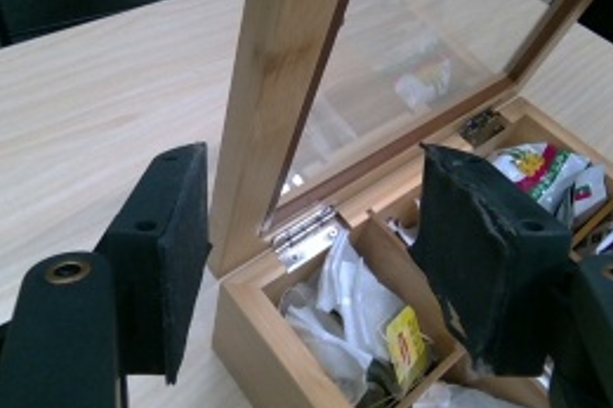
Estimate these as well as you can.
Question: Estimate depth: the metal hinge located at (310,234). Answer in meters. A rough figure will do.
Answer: 0.23 m.

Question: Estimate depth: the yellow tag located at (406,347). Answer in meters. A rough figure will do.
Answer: 0.22 m.

